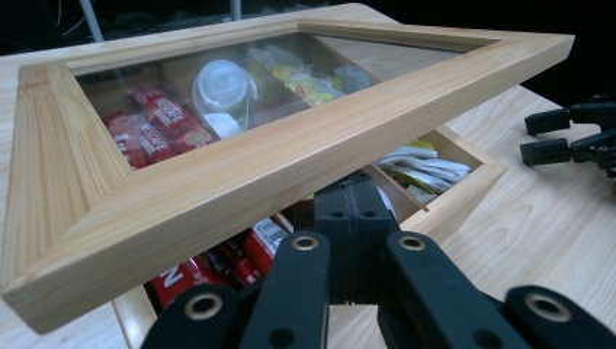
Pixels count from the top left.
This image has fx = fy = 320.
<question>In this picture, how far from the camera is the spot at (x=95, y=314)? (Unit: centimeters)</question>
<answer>Roughly 18.6 cm from the viewpoint.</answer>
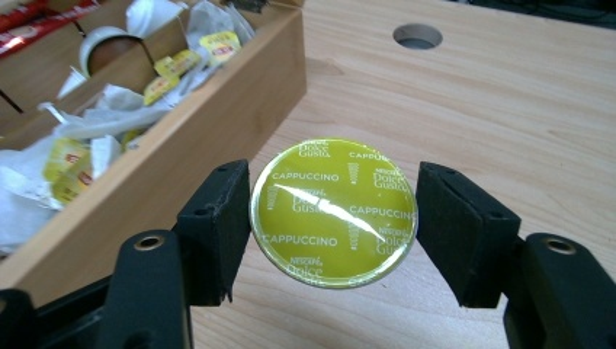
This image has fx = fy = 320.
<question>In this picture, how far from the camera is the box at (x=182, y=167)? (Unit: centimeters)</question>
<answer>Roughly 17.2 cm from the viewpoint.</answer>
